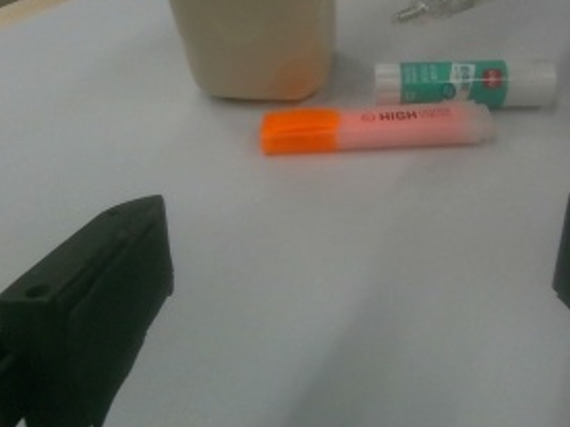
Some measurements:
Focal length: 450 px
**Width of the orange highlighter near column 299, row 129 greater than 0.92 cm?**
yes

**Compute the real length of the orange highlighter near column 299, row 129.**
11.8 cm

